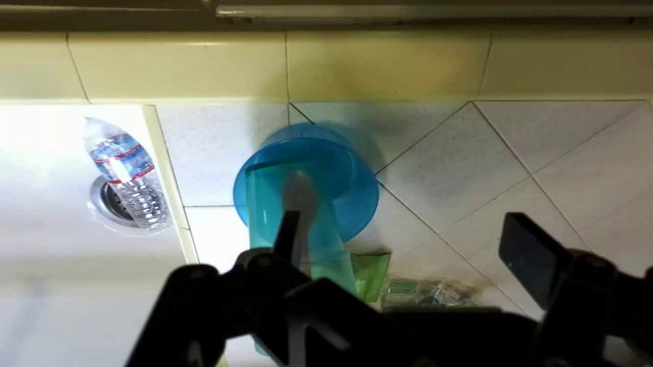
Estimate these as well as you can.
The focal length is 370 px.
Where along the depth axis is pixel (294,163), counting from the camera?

The depth is 29.5cm.

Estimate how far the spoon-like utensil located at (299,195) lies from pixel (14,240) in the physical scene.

Approximately 60.2cm.

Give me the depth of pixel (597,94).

Maybe 30.8cm.

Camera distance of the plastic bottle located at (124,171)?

49.2cm.

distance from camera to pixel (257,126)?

I'd estimate 32.0cm.

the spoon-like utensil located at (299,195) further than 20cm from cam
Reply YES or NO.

YES

